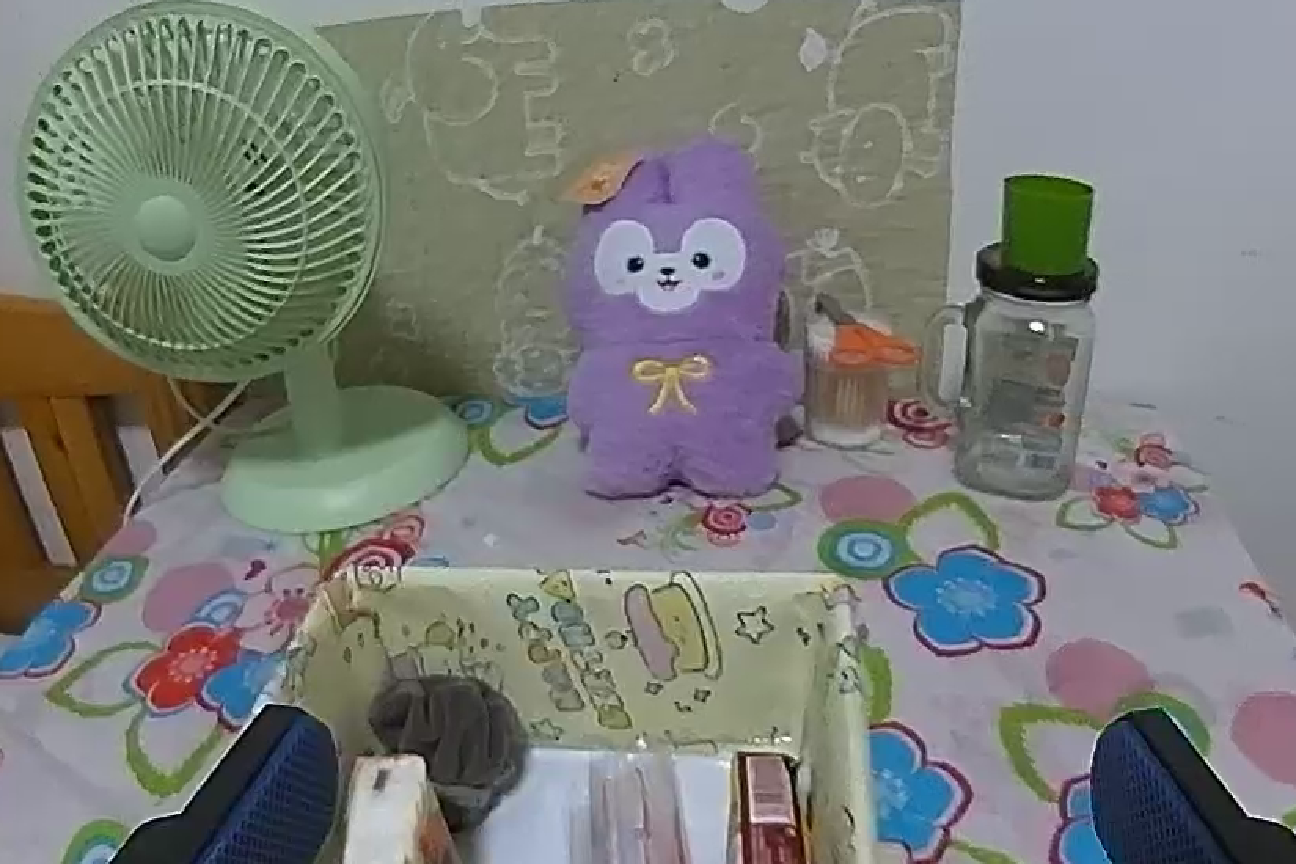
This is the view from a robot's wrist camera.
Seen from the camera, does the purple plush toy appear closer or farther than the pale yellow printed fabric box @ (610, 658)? farther
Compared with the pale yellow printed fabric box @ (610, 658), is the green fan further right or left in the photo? left
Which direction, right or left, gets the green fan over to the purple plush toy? right
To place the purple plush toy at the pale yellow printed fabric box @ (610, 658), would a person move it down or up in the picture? down
